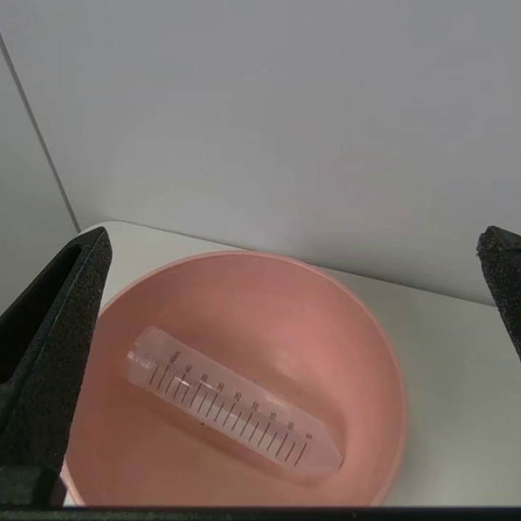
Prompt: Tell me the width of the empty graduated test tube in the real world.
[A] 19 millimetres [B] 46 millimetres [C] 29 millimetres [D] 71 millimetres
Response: [C] 29 millimetres

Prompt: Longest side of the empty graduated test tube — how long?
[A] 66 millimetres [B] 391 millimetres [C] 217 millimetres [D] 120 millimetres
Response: [D] 120 millimetres

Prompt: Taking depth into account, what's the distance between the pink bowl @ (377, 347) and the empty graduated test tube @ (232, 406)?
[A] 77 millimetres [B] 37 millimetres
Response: [A] 77 millimetres

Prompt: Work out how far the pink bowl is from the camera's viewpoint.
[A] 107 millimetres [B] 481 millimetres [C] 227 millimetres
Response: [C] 227 millimetres

